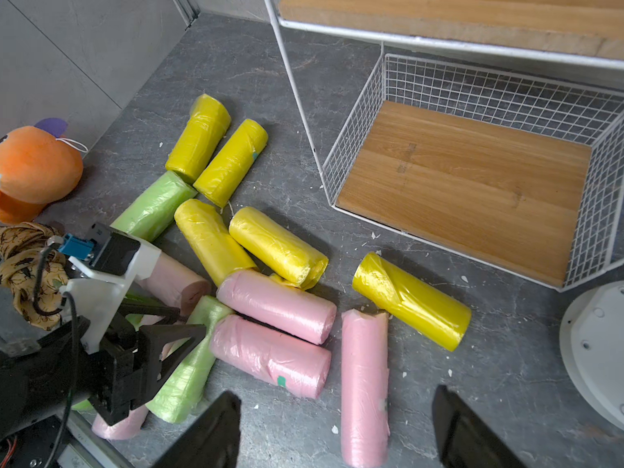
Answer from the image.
The gripper's remaining advance to be level with the pink roll at 276,357 is 15.5 cm.
The side offset from the fingertips to the green roll at 180,393 works out to 18.2 cm left.
The left/right displacement of the pink roll at 276,357 relative to the tool tip is 7.4 cm left.
The lateral shift required before the jaws line up with the yellow roll at 401,294 is 6.3 cm right.
